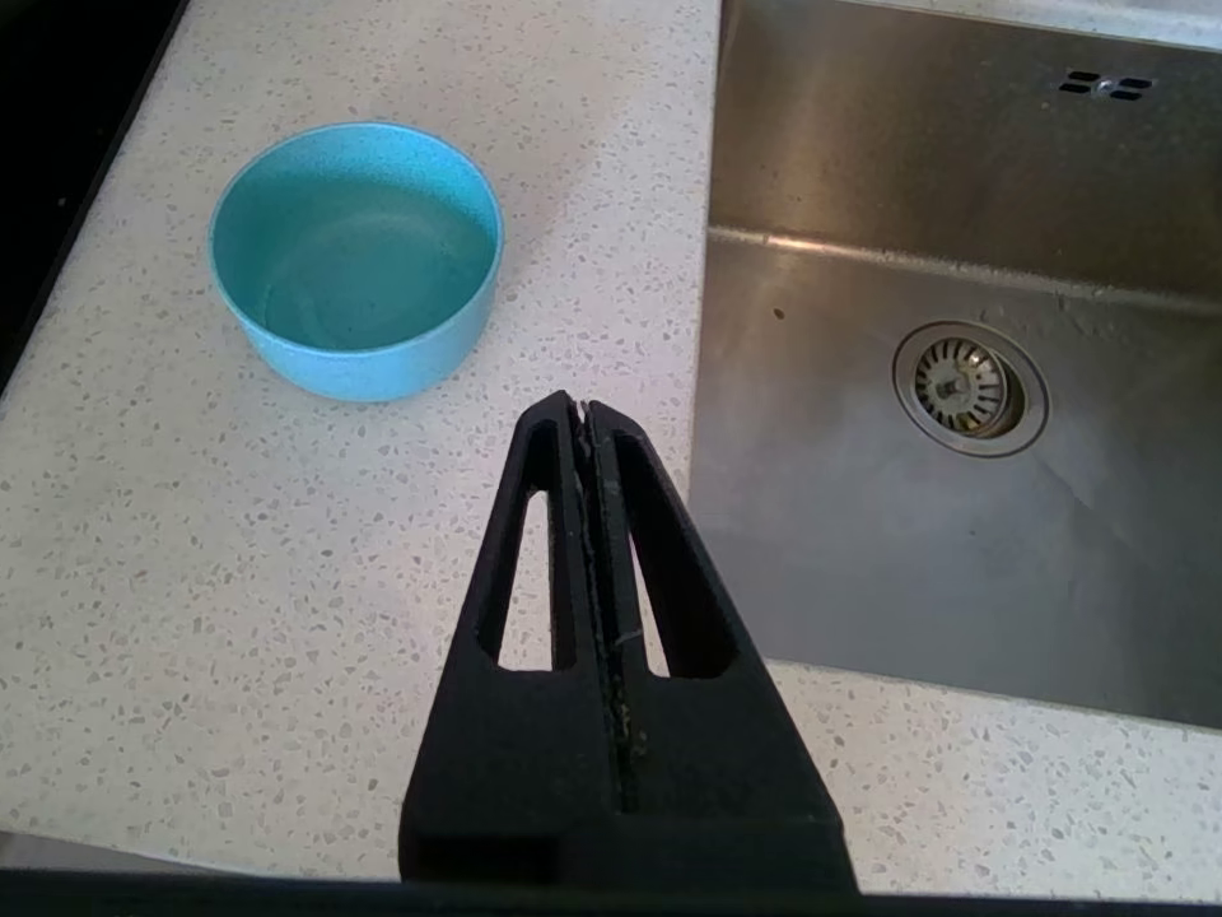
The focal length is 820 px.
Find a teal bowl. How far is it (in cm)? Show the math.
Position in the image: (354, 224)
Edge pixels: (326, 397), (377, 122)
Size in pixels = √((377 - 326)² + (397 - 122)²) = 280 px
Real size ≈ 12.1 cm
Distance from the camera = focal length × real size / size in pixels = 820 × 12.1 / 280 = 35.4 cm
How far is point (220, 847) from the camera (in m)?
0.288
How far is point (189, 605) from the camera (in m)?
0.325
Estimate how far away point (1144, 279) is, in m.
0.554
